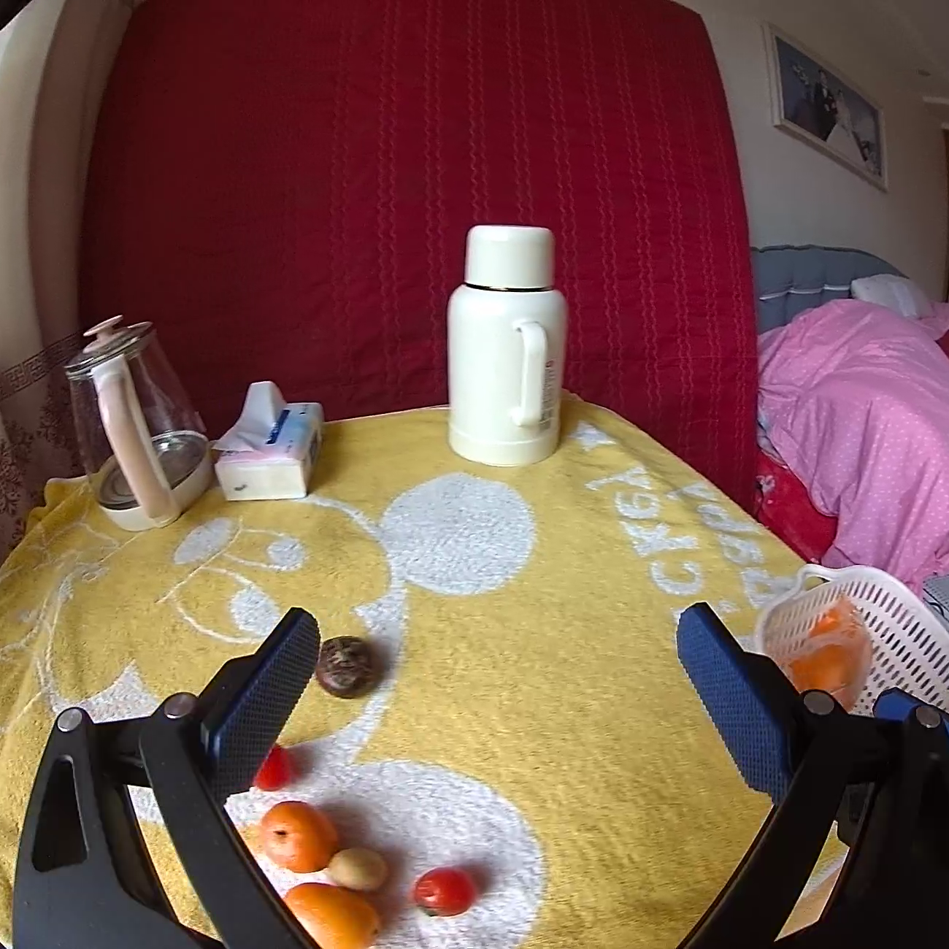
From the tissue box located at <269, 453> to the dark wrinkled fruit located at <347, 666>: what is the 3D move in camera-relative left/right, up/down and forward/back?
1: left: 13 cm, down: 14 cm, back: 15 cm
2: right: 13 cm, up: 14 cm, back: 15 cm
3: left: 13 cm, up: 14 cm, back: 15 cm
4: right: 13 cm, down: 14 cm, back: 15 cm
4: right: 13 cm, down: 14 cm, back: 15 cm
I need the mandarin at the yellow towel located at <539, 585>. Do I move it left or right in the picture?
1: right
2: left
1: right
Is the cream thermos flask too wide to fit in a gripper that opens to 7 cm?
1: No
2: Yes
2: Yes
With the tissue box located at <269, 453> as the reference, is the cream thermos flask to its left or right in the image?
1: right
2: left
1: right
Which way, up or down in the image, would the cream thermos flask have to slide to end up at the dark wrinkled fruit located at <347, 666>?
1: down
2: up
1: down
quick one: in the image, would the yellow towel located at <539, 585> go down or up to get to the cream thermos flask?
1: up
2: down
1: up
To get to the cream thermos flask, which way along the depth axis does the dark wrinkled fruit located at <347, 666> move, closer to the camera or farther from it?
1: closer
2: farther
2: farther
